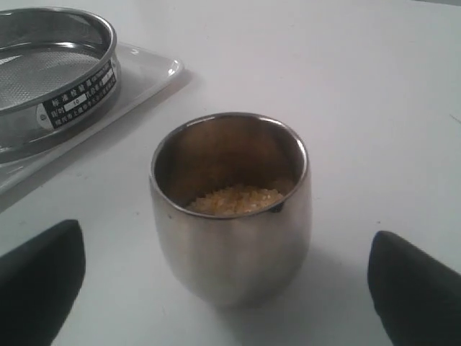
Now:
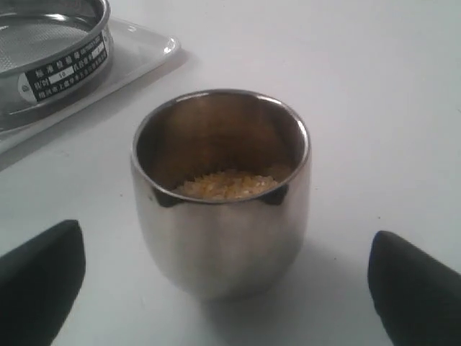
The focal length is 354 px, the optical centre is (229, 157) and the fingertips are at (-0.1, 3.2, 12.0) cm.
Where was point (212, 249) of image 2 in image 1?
[226, 259]
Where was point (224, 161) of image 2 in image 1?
[232, 176]
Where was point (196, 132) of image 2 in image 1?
[205, 152]
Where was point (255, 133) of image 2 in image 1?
[259, 151]
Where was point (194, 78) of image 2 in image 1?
[199, 97]
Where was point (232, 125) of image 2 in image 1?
[237, 144]
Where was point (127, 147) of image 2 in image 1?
[145, 170]
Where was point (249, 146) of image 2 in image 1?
[254, 163]
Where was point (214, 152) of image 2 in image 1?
[222, 169]
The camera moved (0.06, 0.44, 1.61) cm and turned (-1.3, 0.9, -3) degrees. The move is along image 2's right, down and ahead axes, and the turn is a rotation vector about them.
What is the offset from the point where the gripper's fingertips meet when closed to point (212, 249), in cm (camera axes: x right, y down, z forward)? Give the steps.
Same point in image 1: (226, 259)
Lens distortion: small
Corrected for the turn = (226, 259) rotated by (1.3, -0.9, 3) degrees = (215, 250)
Disparity in x = 215 - 212 = 3 px, too small to triangulate
Estimated depth ≈ 12.6 cm
Right of the camera = (x - centre x) · depth / focal length = (212 - 229) · 12.6 / 354 = -0.6 cm
Down from the camera = (y - centre y) · depth / focal length = (249 - 157) · 12.6 / 354 = 3.3 cm
Offset = (right, down, depth) - fingertips = (-0.6, 3.3, 12.6) - (-0.1, 3.2, 12.0) = (-0.5, 0.1, 0.6) cm
If I closed now, would that point be between the fingertips? maybe
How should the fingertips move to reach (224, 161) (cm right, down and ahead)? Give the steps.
Same point in image 1: (232, 176)
Lens distortion: small
Corrected for the turn = (232, 176) rotated by (1.3, -0.9, 3) degrees = (226, 168)
Disparity in y = 168 - 161 = 7 px, too small to triangulate
Estimated depth ≈ 17.9 cm
Right of the camera = (x - centre x) · depth / focal length = (224 - 229) · 17.9 / 354 = -0.3 cm
Down from the camera = (y - centre y) · depth / focal length = (161 - 157) · 17.9 / 354 = 0.2 cm
Offset = (right, down, depth) - fingertips = (-0.3, 0.2, 17.9) - (-0.1, 3.2, 12.0) = (-0.2, -3.0, 5.9) cm
If I closed now, would that point be between the fingertips? no
